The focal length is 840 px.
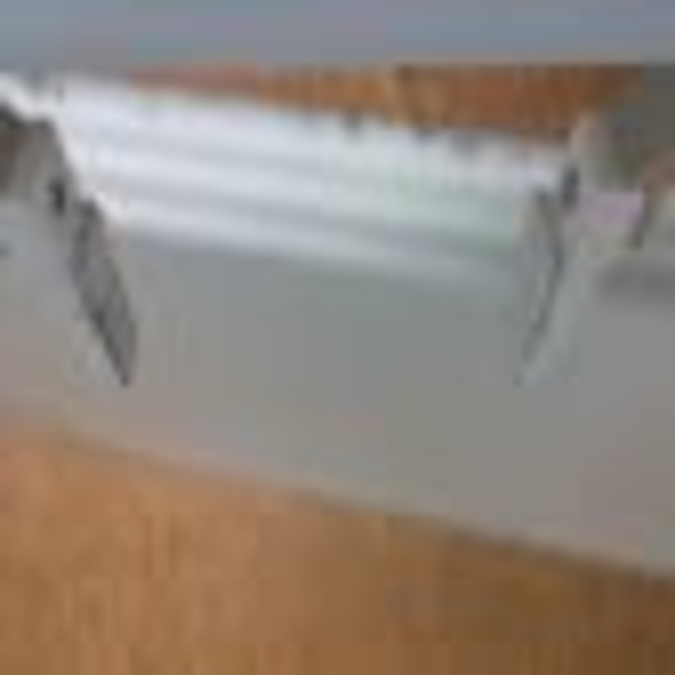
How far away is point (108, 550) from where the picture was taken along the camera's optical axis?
1.414 ft

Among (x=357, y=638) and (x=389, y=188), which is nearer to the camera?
(x=389, y=188)

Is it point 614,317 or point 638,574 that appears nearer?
point 614,317

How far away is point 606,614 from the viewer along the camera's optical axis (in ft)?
1.327

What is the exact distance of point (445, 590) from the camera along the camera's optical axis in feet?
1.353

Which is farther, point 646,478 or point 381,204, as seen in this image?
point 646,478

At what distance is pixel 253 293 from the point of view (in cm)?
28.2

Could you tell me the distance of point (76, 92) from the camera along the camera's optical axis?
0.280 metres

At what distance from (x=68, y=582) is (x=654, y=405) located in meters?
0.296

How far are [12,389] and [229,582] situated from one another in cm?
14.3

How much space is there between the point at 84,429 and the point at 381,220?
251 mm

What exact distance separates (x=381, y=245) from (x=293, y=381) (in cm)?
9.8

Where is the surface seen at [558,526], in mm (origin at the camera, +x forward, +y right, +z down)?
(408, 102, 90)

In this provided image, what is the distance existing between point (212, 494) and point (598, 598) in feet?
0.651

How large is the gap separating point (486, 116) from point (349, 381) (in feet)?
0.377

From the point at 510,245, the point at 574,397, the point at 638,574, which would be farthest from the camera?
the point at 638,574

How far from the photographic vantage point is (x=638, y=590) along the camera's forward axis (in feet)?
1.333

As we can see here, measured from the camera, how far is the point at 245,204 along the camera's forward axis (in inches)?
10.32

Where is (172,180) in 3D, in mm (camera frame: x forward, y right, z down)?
(266, -54, -50)

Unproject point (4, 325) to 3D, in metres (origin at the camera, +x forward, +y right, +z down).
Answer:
(0.352, -0.141, -0.006)

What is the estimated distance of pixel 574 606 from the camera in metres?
0.407

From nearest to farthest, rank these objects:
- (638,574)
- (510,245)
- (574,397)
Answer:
(510,245) < (574,397) < (638,574)

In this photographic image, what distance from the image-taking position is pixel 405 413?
339mm
